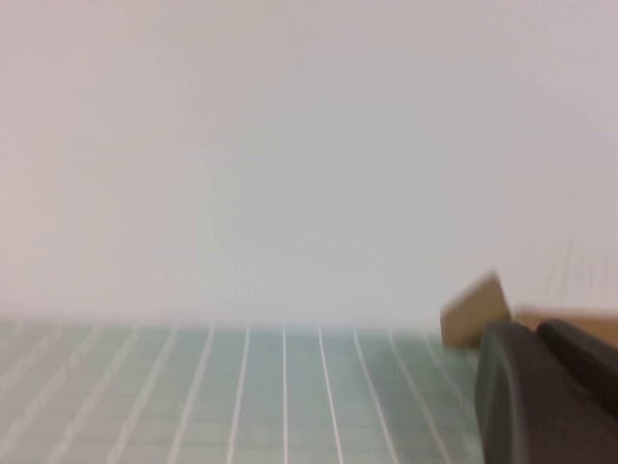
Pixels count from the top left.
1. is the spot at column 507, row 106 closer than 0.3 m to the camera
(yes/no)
no
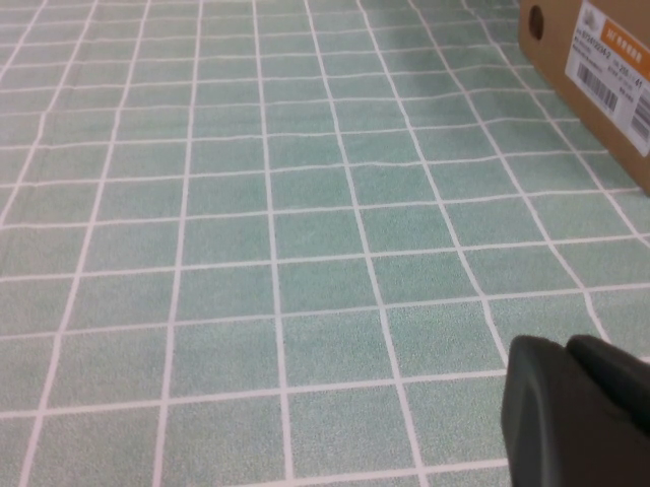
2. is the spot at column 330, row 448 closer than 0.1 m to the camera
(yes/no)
no
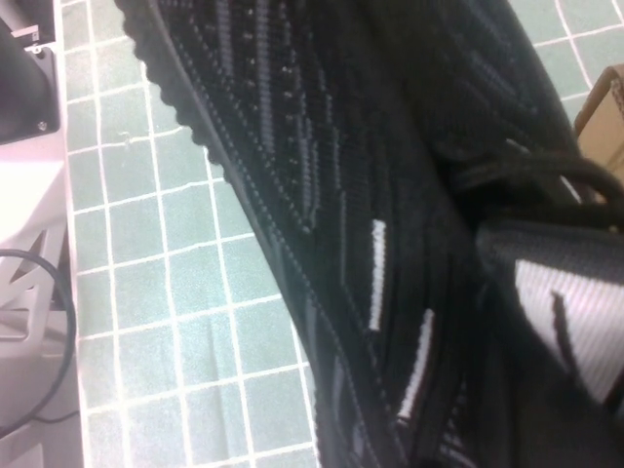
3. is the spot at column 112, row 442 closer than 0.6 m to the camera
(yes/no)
yes
